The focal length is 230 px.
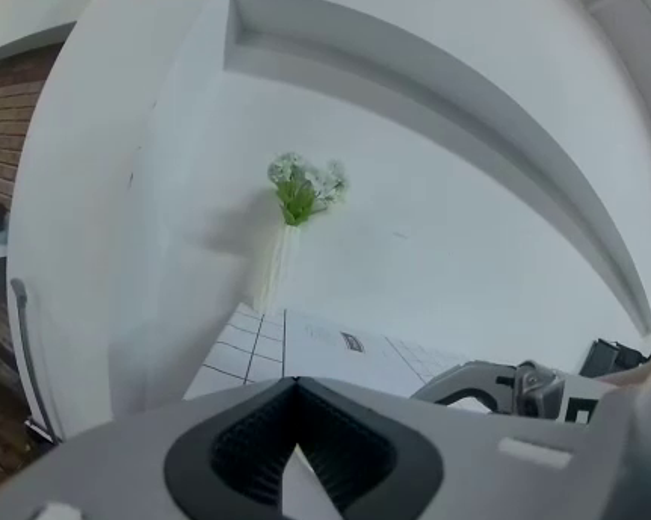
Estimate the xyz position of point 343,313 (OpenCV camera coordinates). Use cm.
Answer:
(5.1, 14.7, 61.3)

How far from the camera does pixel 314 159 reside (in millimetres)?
549

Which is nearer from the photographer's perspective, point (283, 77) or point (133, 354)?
point (133, 354)

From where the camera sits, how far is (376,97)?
55.2cm

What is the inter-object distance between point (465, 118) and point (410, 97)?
0.198 m

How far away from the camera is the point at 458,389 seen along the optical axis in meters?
0.168

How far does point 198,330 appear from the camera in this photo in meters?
0.551

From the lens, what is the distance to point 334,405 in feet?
0.247

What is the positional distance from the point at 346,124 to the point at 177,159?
16.80 inches

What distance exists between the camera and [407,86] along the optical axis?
1.834ft

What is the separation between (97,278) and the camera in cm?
31.6

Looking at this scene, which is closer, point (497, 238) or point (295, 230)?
point (295, 230)

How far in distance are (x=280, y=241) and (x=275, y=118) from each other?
1.062ft

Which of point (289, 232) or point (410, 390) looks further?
point (289, 232)

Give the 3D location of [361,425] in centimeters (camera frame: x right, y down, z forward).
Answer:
(1.3, 5.4, 6.4)

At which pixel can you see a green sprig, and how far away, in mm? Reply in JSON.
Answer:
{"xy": [299, 188], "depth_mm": 432}

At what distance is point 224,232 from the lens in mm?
535

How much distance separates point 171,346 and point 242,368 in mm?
430
